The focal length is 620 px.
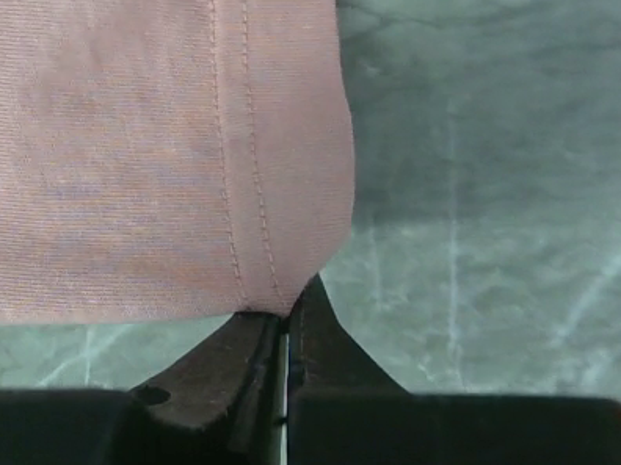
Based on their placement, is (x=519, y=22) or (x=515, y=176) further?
(x=515, y=176)

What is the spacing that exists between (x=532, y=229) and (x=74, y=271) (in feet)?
0.409

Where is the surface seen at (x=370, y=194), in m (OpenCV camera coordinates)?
(0.016, -0.010, 0.165)

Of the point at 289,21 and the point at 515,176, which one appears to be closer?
the point at 289,21

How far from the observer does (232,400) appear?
75mm

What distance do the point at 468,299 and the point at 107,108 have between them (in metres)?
0.118

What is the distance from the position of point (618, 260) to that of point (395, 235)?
0.069 metres

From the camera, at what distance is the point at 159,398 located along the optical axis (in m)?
0.076

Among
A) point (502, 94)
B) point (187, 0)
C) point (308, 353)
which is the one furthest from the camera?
point (502, 94)

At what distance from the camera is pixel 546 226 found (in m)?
0.174

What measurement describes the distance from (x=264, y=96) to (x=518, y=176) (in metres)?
0.073

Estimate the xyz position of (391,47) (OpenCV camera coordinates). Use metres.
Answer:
(0.019, -0.043, 0.142)

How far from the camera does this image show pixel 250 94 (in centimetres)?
13.7

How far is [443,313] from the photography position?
19.2cm

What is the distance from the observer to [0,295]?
15.9 centimetres

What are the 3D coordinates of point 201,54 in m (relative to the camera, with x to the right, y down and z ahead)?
(-0.024, -0.039, 0.133)

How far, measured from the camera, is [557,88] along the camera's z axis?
14.9 cm

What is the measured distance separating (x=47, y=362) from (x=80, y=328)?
0.020 m

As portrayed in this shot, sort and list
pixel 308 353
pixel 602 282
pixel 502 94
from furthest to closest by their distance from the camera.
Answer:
pixel 602 282, pixel 502 94, pixel 308 353

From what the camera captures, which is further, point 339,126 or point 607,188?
point 607,188

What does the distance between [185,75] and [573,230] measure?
0.380 ft

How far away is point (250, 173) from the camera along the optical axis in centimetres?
14.5

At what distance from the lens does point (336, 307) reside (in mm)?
189
